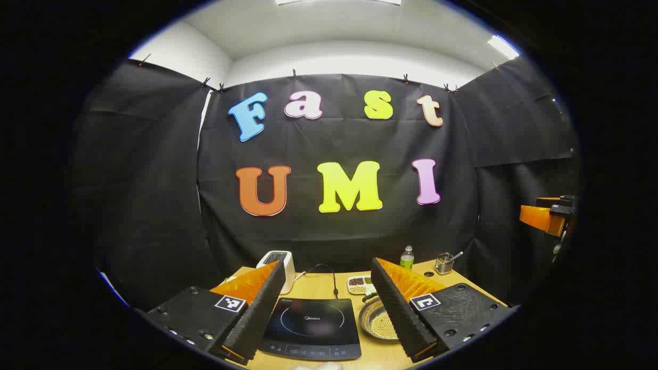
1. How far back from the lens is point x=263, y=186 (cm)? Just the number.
83.7
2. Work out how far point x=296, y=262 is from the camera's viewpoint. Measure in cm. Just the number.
81.5
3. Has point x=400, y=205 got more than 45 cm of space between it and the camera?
yes
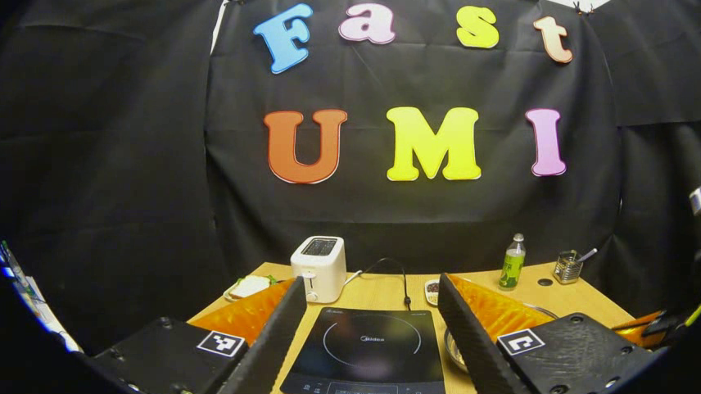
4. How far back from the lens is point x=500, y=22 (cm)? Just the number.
70.4
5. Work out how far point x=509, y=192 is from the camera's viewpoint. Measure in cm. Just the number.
81.7
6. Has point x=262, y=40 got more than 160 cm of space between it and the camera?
no
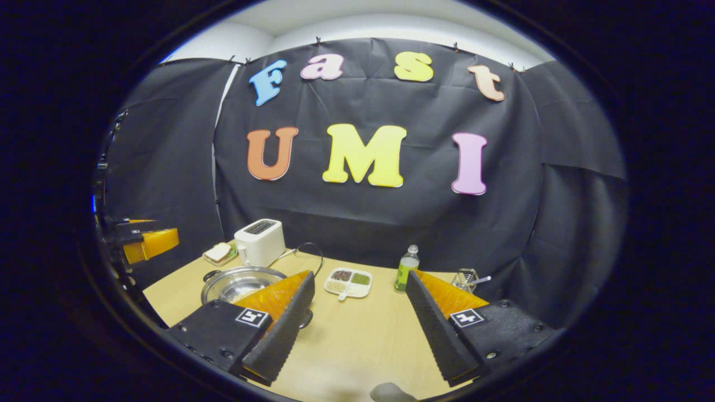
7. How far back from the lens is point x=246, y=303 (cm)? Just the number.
8.1
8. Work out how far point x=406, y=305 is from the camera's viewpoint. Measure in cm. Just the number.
49.1
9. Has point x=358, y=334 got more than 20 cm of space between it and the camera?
yes
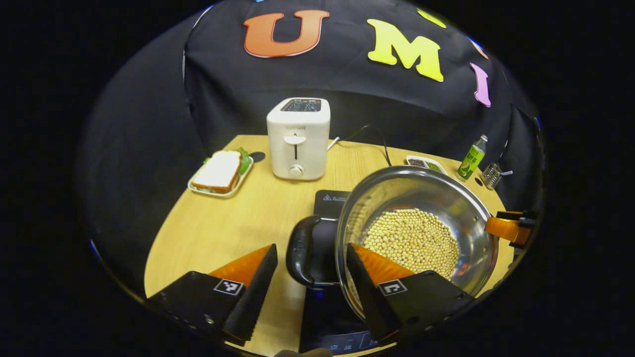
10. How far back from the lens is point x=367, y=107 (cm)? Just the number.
47.3
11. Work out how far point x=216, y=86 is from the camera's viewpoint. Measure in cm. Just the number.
39.0
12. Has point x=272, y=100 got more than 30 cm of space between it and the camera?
yes
